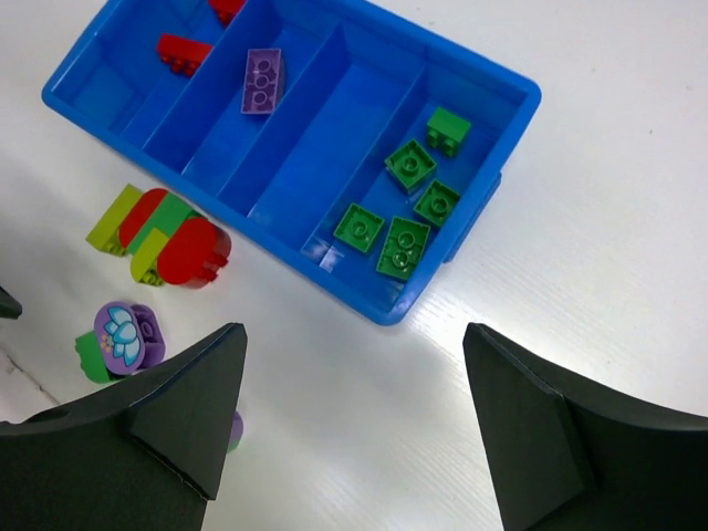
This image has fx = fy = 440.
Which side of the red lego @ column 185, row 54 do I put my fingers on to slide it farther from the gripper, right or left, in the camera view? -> Right.
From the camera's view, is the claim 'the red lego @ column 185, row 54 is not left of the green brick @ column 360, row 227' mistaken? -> Yes.
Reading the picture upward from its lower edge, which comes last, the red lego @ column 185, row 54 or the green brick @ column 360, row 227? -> The red lego.
